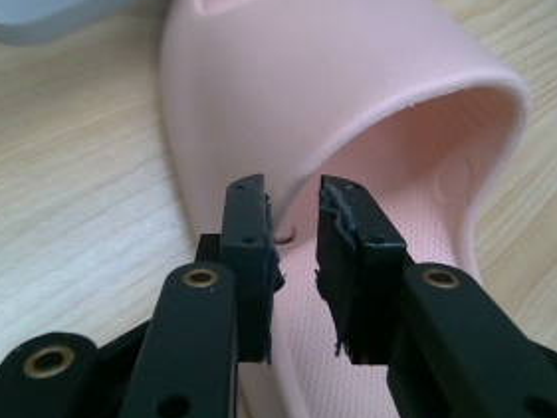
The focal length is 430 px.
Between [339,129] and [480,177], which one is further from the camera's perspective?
[480,177]

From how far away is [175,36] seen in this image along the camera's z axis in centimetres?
16.9

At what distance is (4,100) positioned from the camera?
6.23 inches

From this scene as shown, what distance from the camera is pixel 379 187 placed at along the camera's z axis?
187 mm

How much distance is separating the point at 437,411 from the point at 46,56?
0.183 m

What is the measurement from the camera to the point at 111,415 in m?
0.061

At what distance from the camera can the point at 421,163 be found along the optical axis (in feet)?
0.592

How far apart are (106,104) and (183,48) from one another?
0.039 metres

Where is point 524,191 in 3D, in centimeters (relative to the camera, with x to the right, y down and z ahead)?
(11.9, -0.9, 21.7)

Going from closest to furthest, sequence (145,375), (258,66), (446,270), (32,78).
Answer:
(145,375) < (446,270) < (258,66) < (32,78)

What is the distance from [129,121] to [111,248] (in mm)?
53

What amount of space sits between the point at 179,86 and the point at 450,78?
0.096 m

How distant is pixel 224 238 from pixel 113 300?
3.41 inches

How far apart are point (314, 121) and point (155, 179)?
0.084 meters

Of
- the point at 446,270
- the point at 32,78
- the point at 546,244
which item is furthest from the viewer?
the point at 546,244

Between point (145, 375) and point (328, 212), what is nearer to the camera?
point (145, 375)

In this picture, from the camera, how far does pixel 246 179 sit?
0.103m

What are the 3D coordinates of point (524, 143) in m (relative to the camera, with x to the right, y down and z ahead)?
(0.125, -0.034, 0.228)

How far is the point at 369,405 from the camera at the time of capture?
15.7cm

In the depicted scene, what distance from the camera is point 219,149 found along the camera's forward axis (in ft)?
0.449

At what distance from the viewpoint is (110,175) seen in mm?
161

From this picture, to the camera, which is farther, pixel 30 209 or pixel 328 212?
pixel 30 209

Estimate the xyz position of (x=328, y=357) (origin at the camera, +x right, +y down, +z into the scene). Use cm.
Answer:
(1.8, 5.5, 15.9)
